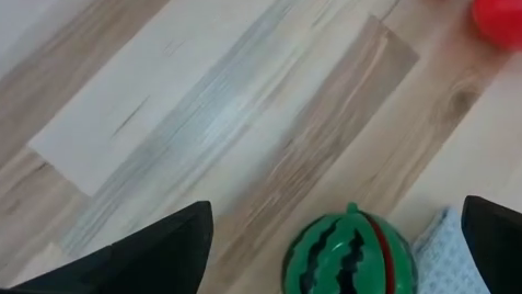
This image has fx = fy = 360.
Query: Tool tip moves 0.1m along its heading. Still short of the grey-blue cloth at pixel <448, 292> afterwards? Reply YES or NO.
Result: NO.
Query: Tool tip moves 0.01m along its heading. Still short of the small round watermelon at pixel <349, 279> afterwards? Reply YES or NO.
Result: YES.
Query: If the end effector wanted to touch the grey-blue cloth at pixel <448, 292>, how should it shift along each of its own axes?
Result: Go 7.2cm right, 8.7cm down and 6.5cm forward.
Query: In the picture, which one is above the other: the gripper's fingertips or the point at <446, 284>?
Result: In the picture, the gripper's fingertips are above the point at <446, 284>.
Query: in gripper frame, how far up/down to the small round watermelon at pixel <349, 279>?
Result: The gripper should go 4.8cm down.
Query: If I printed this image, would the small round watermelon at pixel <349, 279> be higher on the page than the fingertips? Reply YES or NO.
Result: NO.
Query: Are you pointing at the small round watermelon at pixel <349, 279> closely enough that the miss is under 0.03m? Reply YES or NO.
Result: NO.
